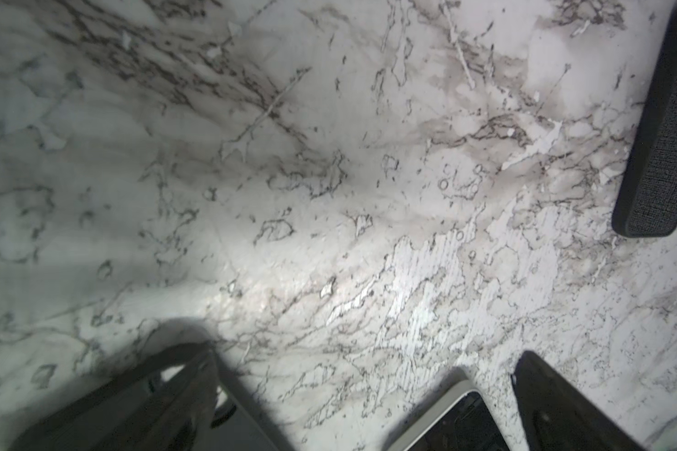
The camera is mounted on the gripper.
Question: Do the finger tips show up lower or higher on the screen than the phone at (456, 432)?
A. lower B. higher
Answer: B.

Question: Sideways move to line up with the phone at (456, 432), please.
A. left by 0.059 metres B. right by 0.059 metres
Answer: B.

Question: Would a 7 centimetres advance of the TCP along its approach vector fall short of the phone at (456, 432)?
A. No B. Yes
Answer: A.

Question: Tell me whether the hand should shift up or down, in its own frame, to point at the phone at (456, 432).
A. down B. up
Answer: A.

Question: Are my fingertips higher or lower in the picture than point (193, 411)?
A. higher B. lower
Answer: A.

